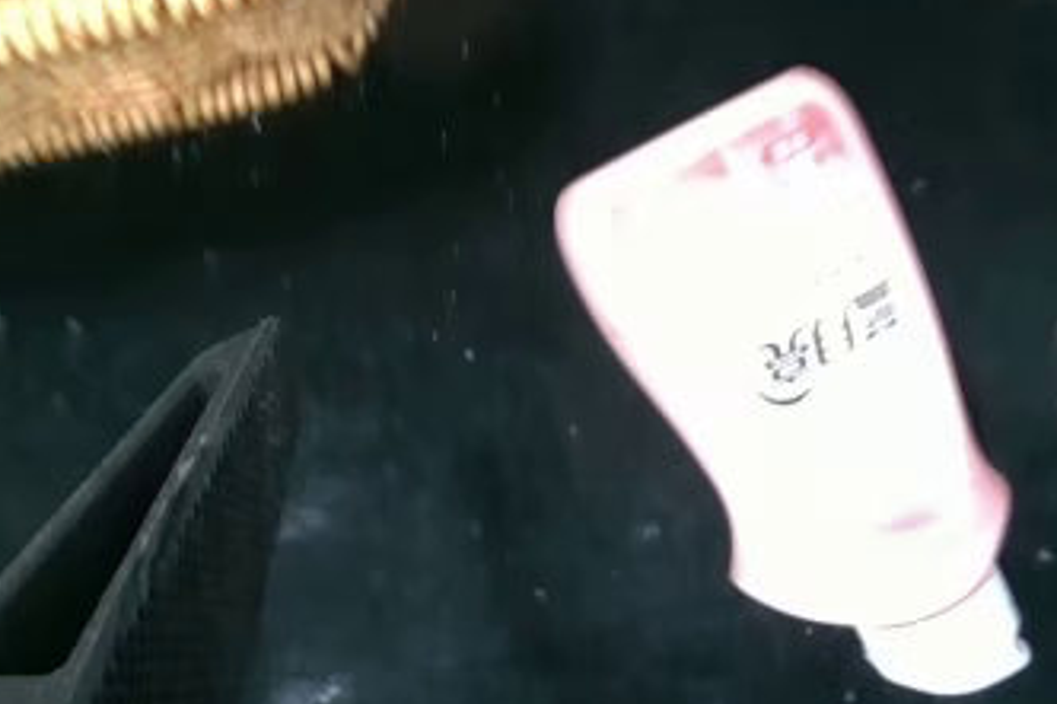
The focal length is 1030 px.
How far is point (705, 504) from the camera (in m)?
0.200
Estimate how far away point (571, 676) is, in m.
0.198
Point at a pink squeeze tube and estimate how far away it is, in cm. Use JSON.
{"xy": [819, 352], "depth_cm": 17.3}
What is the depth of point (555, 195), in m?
0.192
